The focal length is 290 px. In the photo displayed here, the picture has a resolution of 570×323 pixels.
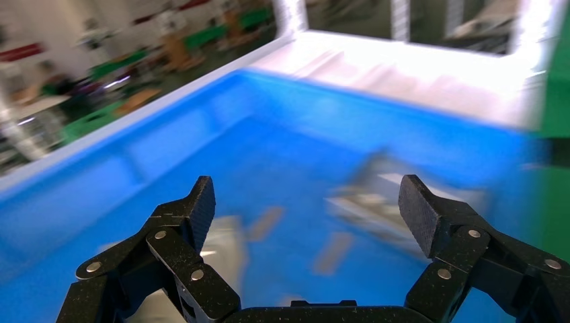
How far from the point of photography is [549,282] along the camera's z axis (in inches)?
3.32

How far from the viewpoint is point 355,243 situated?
0.885ft

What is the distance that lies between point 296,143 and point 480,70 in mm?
351

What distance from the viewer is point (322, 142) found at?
39.5cm

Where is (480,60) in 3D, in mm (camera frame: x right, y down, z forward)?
(350, -188, 519)

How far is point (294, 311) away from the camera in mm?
72

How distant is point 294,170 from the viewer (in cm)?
36.2

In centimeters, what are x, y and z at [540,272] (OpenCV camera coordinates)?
(7.7, 3.3, 8.8)

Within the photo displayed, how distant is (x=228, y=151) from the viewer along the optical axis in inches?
16.25

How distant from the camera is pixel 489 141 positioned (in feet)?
0.900

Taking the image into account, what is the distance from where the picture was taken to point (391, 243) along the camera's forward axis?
0.262 meters

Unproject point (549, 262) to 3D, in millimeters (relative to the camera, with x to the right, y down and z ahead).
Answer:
(83, 31, 91)

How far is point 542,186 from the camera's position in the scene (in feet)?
0.901
